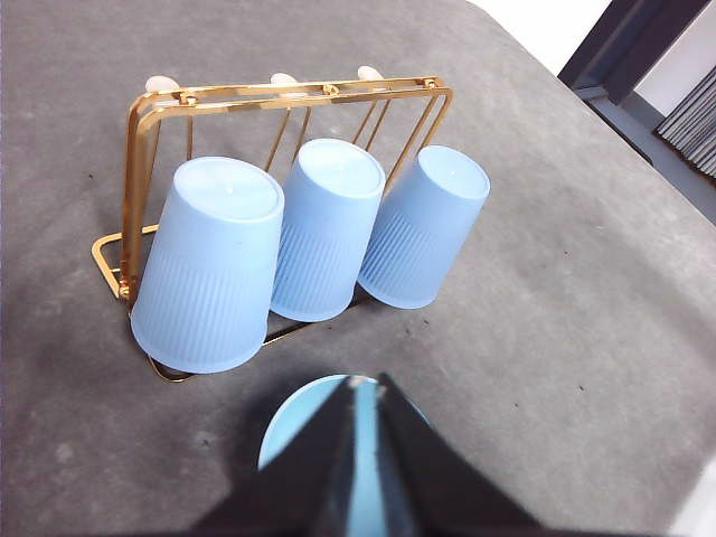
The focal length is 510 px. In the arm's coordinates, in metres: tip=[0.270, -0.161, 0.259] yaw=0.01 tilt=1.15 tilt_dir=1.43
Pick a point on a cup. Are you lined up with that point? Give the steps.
Cup: at (199, 312)
Where the gripper would land if it went straight down: below the picture
Gap right in the picture: about -0.053 m
Gap up in the picture: about 0.116 m
Picture right, in the arm's axes = (cos(yaw), sin(yaw)) = (cos(0.01), sin(0.01)) = (1.000, 0.010)
Picture up, in the arm's axes = (-sin(yaw), cos(yaw)) = (-0.010, 1.000)
Move = gap right * picture right + gap up * picture up = -0.053 * (1.000, 0.010) + 0.116 * (-0.010, 1.000) = (-0.054, 0.115) m
Target = tip + move = (0.270, -0.161) + (-0.054, 0.115) = (0.216, -0.046) m
Distance to move = sqrt((-0.054)^2 + 0.115^2) = 0.127 m
Lined up (within 0.02 m)? 0.127 >= 0.02, so no
